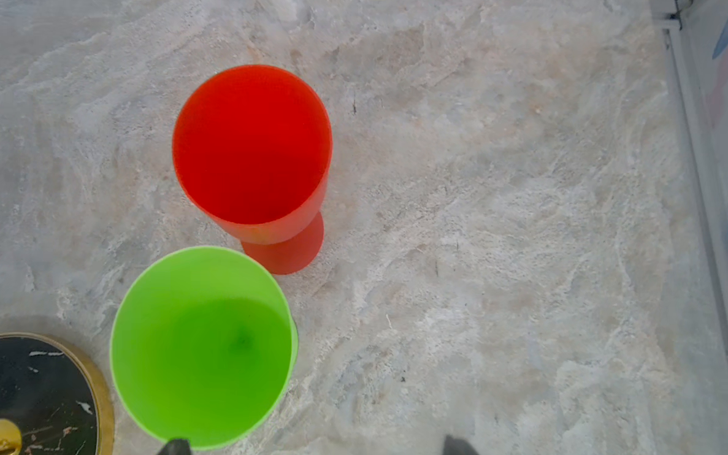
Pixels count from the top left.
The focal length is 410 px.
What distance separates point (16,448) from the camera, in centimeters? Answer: About 28.1 centimeters.
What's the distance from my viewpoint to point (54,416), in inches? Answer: 11.4 inches.
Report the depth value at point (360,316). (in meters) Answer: 0.356 meters or so.
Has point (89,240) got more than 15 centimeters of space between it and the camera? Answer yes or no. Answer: yes
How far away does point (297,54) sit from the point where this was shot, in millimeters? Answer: I'd estimate 414 millimeters.
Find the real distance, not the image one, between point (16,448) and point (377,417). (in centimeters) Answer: Close to 27.5 centimeters.
